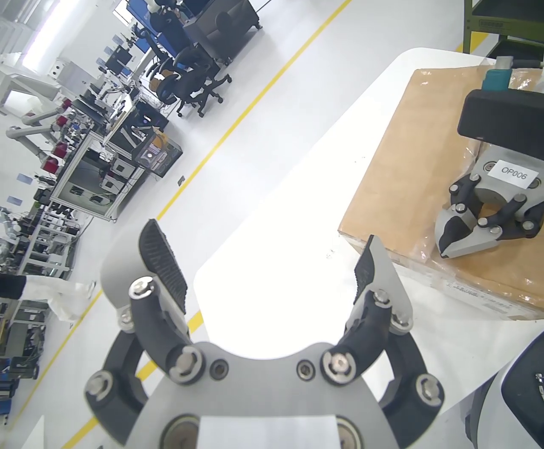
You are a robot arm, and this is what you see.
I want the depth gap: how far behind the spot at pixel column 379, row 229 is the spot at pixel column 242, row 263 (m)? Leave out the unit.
0.32
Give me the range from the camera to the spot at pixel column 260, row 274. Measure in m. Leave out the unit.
0.55
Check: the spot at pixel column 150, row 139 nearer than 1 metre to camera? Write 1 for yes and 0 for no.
0
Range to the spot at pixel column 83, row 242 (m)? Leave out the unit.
3.67
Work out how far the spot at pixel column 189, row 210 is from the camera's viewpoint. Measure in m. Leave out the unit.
2.04
